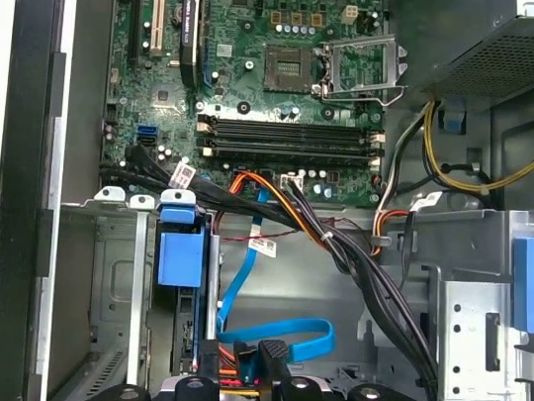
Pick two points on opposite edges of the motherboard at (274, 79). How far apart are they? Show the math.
Real size: about 23.4 cm
Opposite edges: (110, 69), (382, 86)
Size in pixels = sqrt((382 - 110)^2 + (86 - 69)^2) = 273 px
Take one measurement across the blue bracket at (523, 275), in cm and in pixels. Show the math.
Real size: about 4.5 cm
Opposite edges: (523, 238), (523, 330)
Size in pixels = 330 - 238 = 92 px
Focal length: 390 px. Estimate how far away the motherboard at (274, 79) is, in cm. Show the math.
Depth = focal length * real size / size in pixels = 390 * 23.4 / 273 = 33.4 cm
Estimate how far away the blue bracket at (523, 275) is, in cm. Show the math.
Depth = focal length * real size / size in pixels = 390 * 4.5 / 92 = 19.1 cm
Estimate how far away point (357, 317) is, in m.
0.353
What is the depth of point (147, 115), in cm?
34.1
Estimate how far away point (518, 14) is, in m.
0.209
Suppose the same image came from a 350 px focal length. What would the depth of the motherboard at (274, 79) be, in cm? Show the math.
Depth = focal length * real size / size in pixels = 350 * 23.4 / 273 = 30.0 cm
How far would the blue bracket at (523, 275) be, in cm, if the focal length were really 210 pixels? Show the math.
Depth = focal length * real size / size in pixels = 210 * 4.5 / 92 = 10.3 cm
